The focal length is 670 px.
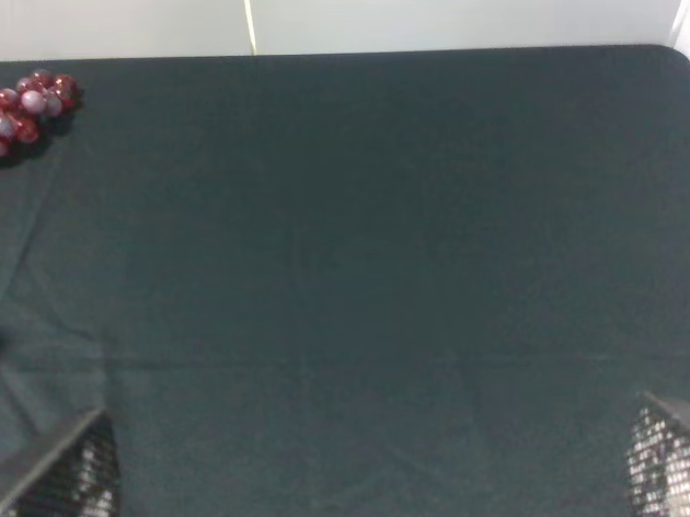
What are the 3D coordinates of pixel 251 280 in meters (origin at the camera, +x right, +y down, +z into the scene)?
(-0.066, 0.016, 0.471)

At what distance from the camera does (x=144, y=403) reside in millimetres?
408

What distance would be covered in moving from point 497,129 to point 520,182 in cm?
6.9

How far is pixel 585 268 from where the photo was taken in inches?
19.00

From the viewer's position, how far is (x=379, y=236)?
50.2 centimetres

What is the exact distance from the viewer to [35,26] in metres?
0.646

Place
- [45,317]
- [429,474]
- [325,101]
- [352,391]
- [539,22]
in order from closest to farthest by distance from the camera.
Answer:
[429,474]
[352,391]
[45,317]
[325,101]
[539,22]

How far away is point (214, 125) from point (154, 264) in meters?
0.164

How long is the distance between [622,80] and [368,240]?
0.325 m

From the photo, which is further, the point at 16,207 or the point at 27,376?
the point at 16,207

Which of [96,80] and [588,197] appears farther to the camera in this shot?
[96,80]

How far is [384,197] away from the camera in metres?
0.530

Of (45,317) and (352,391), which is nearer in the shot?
(352,391)

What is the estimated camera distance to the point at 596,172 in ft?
1.813

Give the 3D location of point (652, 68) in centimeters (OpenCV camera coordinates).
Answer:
(29.8, -18.5, 65.5)

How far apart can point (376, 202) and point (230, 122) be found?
161mm

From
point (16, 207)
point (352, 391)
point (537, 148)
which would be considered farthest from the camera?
point (537, 148)

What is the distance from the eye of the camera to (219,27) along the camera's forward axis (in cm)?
65.4

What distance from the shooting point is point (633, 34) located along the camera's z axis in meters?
0.679

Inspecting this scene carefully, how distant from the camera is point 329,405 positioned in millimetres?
408

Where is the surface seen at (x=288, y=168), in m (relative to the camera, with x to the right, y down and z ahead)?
(-0.047, -0.075, 0.552)

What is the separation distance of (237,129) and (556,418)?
354 millimetres
